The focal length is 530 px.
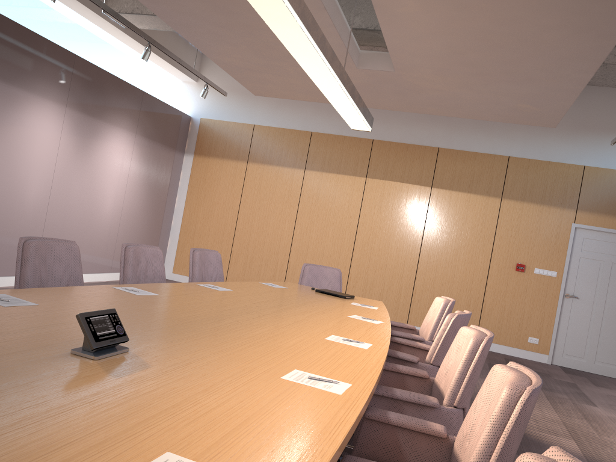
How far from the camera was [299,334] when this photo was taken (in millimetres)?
2838

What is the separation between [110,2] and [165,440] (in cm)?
736

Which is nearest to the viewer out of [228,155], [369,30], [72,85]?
[369,30]

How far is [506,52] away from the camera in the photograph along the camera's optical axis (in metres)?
4.51

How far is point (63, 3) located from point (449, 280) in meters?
6.80

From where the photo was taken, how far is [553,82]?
5.02 m

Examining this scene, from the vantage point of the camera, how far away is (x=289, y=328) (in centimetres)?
296

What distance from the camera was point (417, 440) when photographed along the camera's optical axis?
2.13m

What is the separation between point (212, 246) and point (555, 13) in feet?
23.3

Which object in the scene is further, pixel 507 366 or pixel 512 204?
pixel 512 204

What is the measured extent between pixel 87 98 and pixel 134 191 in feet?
5.92

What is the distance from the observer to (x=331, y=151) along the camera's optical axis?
30.0 ft

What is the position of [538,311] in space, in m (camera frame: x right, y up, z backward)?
(3.50, -1.22, -8.12)

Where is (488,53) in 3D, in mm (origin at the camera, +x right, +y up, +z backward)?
(1556, 1535, -4606)

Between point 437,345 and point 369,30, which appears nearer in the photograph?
point 437,345

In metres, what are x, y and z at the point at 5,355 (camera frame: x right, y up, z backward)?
(-0.93, -0.38, -1.64)

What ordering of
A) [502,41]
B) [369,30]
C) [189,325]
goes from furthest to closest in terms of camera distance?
[369,30]
[502,41]
[189,325]

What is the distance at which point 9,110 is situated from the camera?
6103 mm

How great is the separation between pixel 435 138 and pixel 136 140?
15.7ft

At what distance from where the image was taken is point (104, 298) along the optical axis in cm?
285

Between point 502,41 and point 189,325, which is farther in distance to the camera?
point 502,41

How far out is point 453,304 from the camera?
445 cm

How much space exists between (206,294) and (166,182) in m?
6.23
